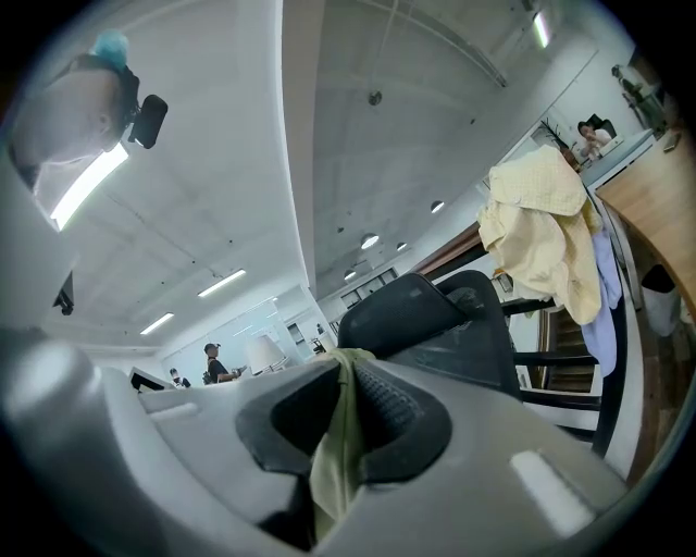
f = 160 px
Depth reading at the surface at (381, 146)?

2.76 metres

Which one's further back, the surface at (225, 258) or the surface at (331, 310)?

the surface at (331, 310)

Which is at a greater distance from the camera, the surface at (342, 331) or the surface at (223, 329)?

the surface at (223, 329)

What is the depth value of the surface at (219, 300)?

4.02 metres

